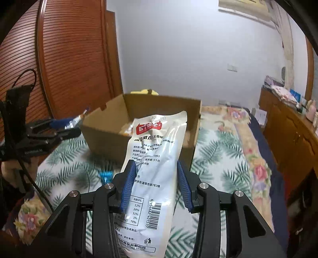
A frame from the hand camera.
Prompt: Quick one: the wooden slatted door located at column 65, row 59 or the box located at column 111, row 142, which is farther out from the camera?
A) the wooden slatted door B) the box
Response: A) the wooden slatted door

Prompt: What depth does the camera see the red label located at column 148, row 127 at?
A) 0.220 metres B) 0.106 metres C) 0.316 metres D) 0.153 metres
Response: D) 0.153 metres

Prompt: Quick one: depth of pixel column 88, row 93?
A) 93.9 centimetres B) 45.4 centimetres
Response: A) 93.9 centimetres

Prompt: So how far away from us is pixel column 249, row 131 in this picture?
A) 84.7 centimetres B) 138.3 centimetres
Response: A) 84.7 centimetres

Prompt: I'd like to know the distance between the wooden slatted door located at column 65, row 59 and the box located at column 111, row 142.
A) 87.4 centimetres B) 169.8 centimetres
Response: A) 87.4 centimetres

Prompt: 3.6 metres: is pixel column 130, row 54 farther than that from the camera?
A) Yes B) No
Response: B) No

